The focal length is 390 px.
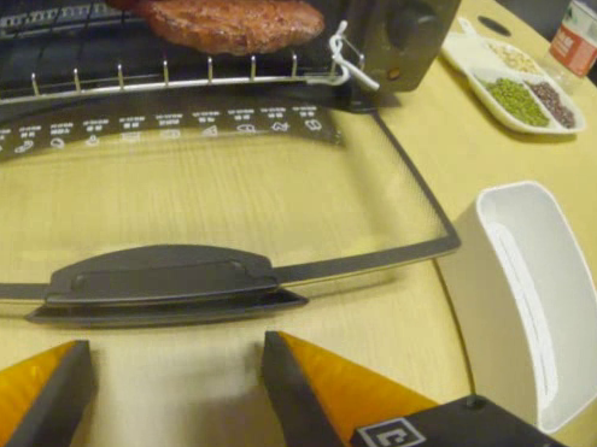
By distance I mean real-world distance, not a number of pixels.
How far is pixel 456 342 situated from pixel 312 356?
0.099 m

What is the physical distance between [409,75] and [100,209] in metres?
0.217

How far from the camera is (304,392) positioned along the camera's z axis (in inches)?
4.40

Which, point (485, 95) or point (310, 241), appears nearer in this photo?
point (310, 241)

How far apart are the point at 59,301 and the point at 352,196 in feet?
0.532

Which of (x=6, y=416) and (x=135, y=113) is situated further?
(x=135, y=113)

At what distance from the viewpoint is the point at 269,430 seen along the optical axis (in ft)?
0.479

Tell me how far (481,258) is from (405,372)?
0.069 metres

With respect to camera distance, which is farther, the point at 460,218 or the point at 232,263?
the point at 460,218

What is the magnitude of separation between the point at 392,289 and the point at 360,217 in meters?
0.048

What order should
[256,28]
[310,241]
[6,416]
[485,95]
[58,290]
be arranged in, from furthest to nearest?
[485,95]
[310,241]
[256,28]
[58,290]
[6,416]

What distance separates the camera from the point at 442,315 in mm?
196

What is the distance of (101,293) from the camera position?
0.130 m

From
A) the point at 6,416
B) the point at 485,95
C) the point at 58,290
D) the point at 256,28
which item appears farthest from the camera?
the point at 485,95

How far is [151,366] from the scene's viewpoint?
0.148 metres

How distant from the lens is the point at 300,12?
0.174 m

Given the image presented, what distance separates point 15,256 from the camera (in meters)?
0.155

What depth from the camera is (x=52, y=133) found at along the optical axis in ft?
0.628

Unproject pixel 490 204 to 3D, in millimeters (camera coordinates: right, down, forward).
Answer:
(106, -7, 191)

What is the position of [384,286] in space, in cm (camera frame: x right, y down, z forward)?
(4.6, 3.7, 19.8)

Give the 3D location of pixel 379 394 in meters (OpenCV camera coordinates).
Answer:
(0.029, 0.060, 0.109)

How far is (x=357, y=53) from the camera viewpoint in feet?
0.696

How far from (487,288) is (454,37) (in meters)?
0.315
